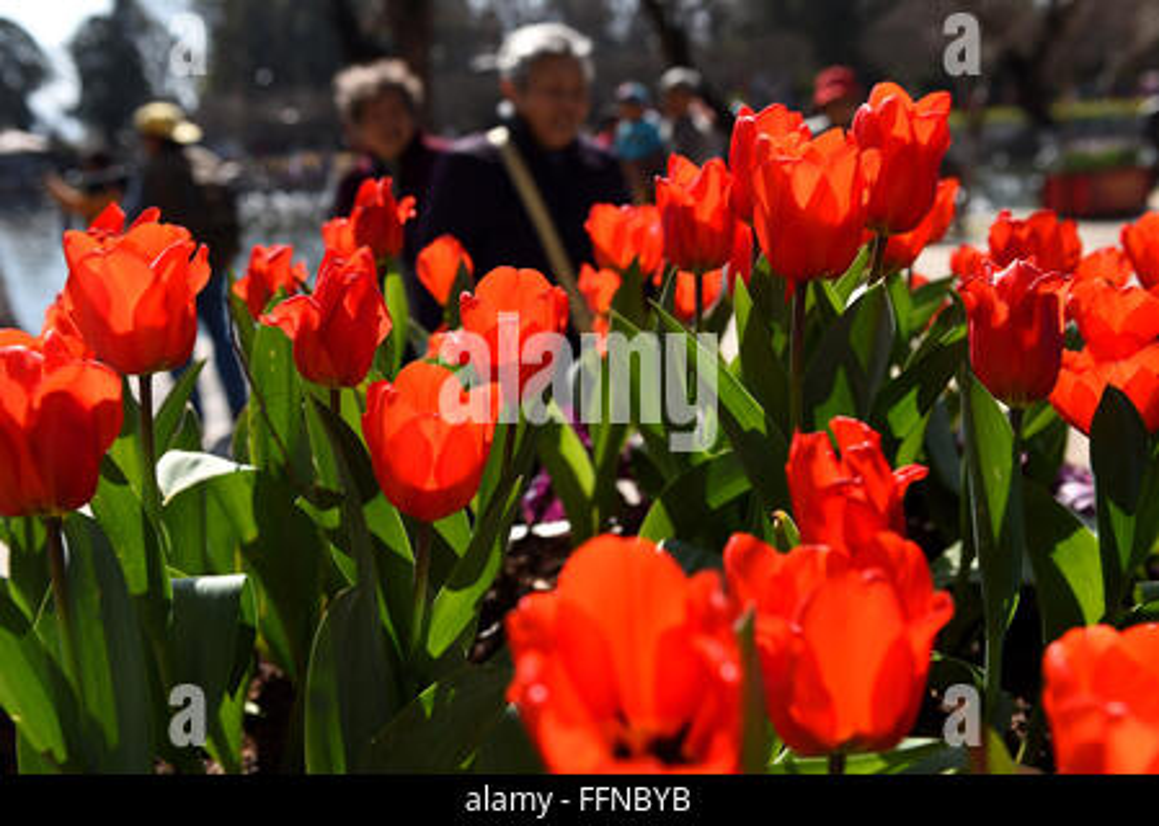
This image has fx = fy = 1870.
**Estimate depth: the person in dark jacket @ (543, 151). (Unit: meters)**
3.86 meters

